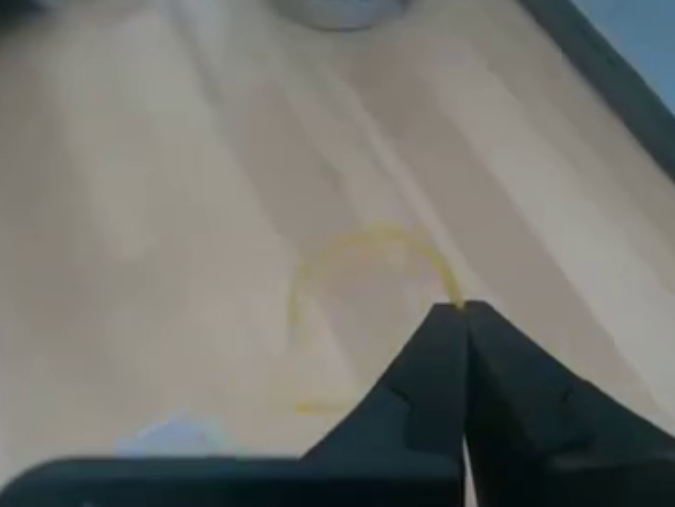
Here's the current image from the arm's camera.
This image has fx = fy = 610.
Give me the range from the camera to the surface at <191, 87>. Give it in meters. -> It's 0.44 meters away.
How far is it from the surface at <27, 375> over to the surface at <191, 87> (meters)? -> Somewhere around 0.21 meters.
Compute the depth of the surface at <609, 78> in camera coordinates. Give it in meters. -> Around 0.41 meters.
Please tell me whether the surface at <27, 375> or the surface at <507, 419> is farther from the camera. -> I'd go with the surface at <27, 375>.
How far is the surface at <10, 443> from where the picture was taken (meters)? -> That's 0.36 meters.
